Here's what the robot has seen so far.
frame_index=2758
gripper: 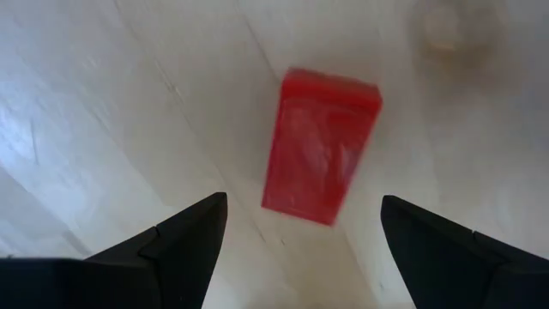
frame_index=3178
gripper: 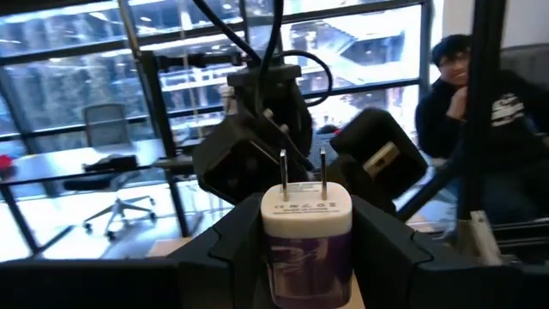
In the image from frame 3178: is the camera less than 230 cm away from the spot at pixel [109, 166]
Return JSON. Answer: {"answer": true}
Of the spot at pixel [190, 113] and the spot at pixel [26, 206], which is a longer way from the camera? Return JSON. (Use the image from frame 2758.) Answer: {"answer": "spot at pixel [26, 206]"}
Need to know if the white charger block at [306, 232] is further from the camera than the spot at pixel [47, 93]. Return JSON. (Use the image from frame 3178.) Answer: {"answer": false}
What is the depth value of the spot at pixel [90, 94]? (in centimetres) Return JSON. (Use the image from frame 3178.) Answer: {"answer_cm": 316.0}
